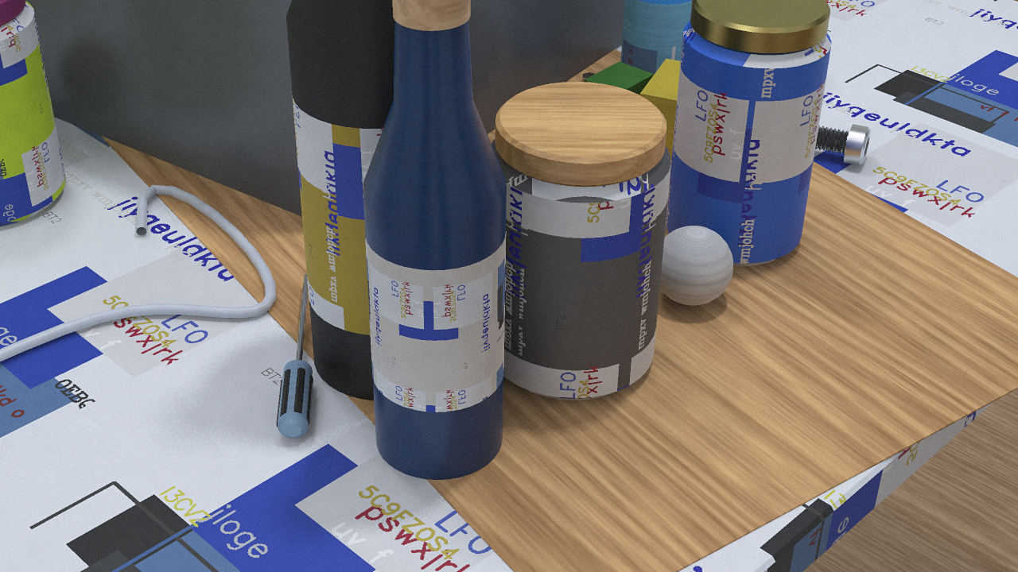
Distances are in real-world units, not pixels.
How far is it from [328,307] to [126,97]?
0.29m

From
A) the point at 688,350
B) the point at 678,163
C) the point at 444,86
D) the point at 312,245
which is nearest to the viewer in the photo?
the point at 444,86

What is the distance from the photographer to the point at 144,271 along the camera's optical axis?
776 mm

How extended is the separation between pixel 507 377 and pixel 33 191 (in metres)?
0.32

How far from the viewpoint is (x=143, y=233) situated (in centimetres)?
80.7

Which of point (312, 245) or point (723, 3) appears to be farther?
point (723, 3)

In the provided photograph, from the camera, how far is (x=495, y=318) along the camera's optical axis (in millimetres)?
604

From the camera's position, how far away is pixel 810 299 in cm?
76.1

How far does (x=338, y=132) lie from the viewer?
60.3cm

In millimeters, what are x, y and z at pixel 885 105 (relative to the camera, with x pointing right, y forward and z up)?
(258, 958, 124)

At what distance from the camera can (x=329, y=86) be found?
592 millimetres

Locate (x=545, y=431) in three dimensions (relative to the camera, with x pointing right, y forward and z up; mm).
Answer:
(17, 666, -70)

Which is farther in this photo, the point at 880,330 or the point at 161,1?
the point at 161,1

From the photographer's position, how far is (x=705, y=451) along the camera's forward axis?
0.66m

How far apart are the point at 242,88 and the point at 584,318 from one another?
0.897ft

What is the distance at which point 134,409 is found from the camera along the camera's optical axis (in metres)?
0.68

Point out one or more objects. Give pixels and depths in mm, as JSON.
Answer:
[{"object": "bottle", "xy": [436, 256], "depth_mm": 568}, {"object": "jar", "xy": [748, 121], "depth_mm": 729}]

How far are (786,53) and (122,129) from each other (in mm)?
425
